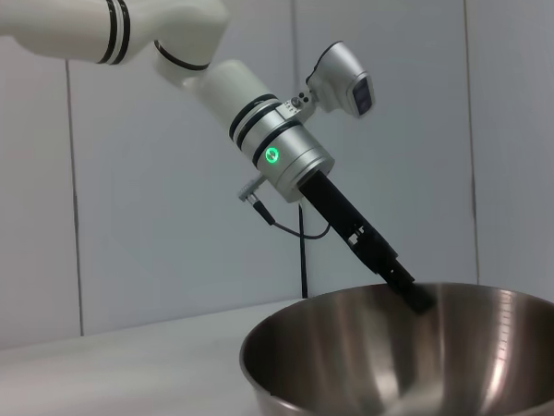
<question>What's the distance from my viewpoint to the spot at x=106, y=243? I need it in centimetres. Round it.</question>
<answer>I'd say 85 centimetres.</answer>
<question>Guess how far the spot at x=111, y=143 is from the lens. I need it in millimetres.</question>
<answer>857 millimetres from the camera.</answer>
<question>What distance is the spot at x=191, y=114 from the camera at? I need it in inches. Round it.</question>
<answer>The spot at x=191, y=114 sits about 37 inches away.</answer>
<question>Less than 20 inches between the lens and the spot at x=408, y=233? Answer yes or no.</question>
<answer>No.</answer>
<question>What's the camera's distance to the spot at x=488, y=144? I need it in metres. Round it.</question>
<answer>Approximately 0.68 metres.</answer>
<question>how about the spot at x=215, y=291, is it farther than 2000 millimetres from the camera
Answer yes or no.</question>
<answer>No.</answer>
